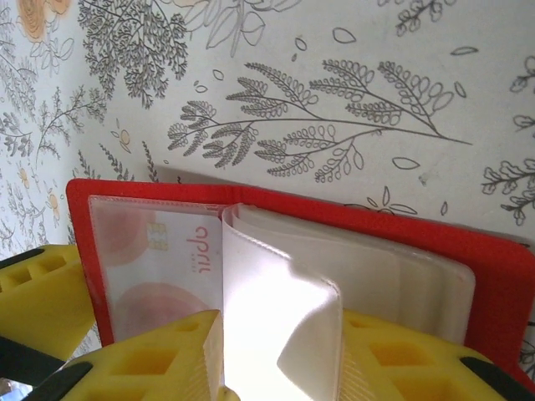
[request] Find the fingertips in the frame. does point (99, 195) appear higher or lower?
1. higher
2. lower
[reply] 1
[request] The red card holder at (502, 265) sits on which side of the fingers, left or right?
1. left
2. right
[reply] 2
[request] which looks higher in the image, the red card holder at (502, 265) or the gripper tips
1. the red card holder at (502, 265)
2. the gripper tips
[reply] 1
